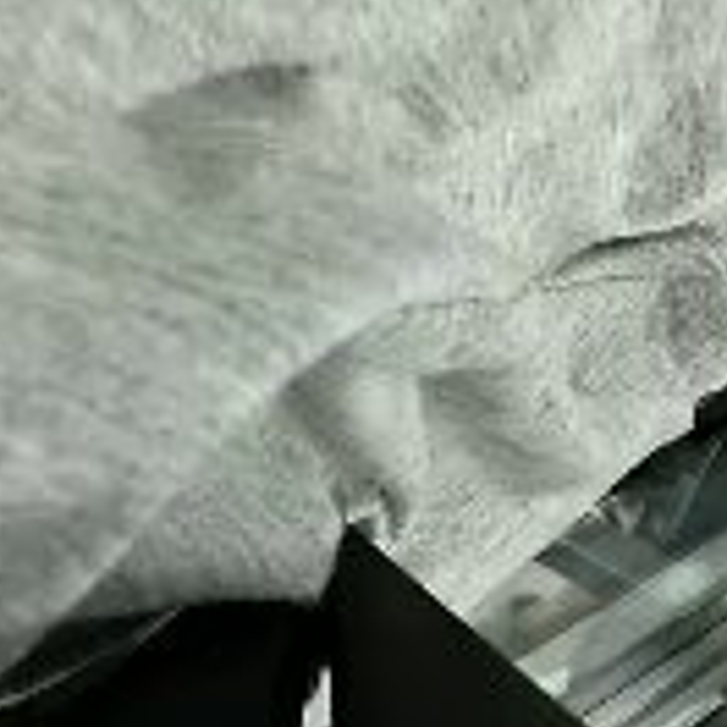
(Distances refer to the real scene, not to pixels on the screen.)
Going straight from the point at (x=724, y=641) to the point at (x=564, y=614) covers 153 mm.
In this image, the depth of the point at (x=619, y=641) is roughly 416 mm.
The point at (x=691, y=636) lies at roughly 481 mm from the camera.
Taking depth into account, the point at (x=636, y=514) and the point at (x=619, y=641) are 58 mm apart.
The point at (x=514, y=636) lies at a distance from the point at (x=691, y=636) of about 155 mm.
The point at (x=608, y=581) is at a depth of 376 mm.
